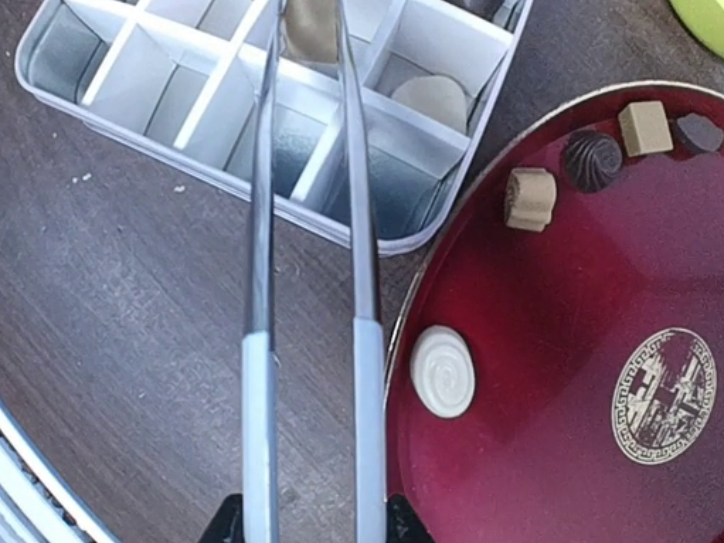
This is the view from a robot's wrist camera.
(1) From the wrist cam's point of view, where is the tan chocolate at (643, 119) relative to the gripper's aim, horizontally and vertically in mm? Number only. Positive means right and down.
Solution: 148, -74
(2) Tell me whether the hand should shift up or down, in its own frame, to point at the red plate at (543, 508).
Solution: down
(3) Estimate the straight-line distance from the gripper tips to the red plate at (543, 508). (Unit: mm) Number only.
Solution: 162
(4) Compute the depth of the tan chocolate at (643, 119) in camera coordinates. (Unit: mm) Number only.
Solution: 173
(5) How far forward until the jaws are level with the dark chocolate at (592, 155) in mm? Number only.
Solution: 117
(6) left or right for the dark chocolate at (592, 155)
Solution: right
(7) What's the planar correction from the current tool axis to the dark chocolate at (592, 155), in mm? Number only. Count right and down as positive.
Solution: 119, -56
